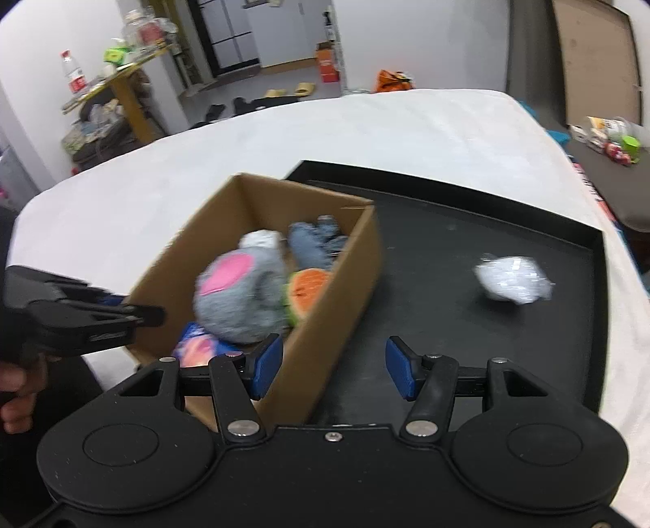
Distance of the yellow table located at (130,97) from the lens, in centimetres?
about 90.6 cm
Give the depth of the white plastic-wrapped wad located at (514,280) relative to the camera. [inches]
about 9.0 in
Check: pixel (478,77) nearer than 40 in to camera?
no
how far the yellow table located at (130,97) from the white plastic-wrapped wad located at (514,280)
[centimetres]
about 140.6 cm
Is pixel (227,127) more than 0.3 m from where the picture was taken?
yes
